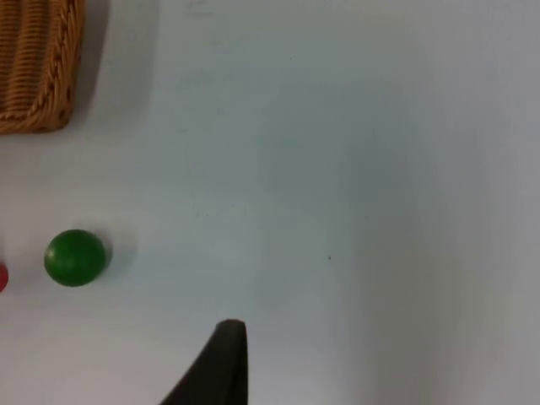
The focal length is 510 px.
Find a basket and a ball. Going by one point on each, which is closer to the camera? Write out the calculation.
Basket: at (40, 29), depth ≈ 47.4 cm
Ball: at (76, 255), depth ≈ 38.9 cm
Depths: 38.9 < 47.4
Closer: ball
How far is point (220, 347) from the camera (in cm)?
9.9
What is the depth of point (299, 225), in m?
0.41
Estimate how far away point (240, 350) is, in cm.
9.9
